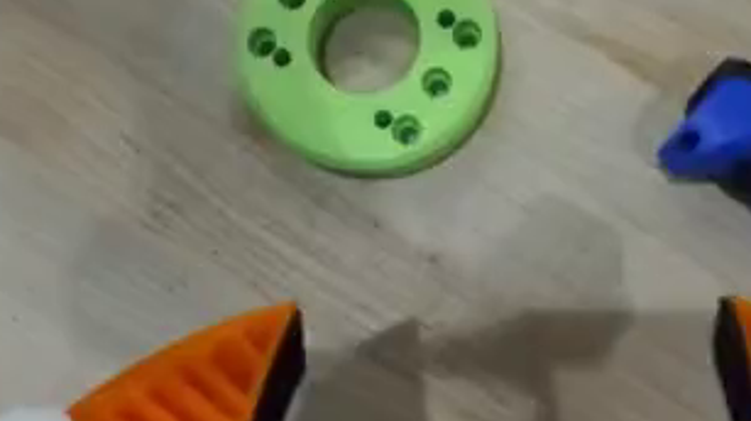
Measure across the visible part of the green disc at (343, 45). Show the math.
Actual size: about 8.8 cm
Endpoints: (236, 45), (497, 45)
Size in the image = 497 - 236 = 261 px
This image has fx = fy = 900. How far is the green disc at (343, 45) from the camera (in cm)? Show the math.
Distance = focal length * actual size / size in the image = 900 * 8.8 / 261 = 30.3 cm
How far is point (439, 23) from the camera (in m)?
0.30
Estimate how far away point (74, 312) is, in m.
0.32
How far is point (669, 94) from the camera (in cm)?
31.9
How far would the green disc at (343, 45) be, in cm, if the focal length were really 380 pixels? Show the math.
Distance = focal length * actual size / size in the image = 380 * 8.8 / 261 = 12.8 cm
